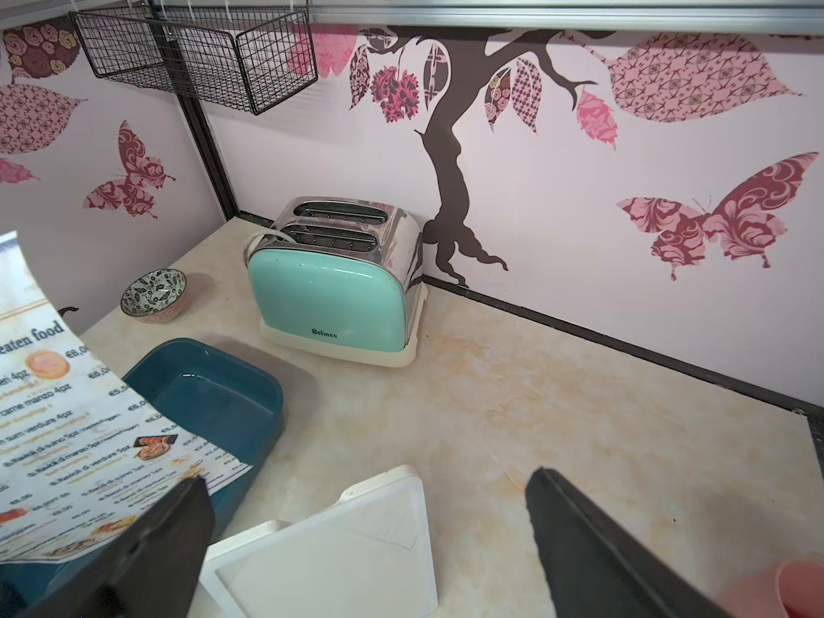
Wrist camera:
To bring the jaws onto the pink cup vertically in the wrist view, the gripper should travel 238mm down.
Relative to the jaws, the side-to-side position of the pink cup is 332mm right.
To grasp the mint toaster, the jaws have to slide left.
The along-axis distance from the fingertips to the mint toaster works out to 372mm.
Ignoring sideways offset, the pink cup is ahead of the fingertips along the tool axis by 94mm.
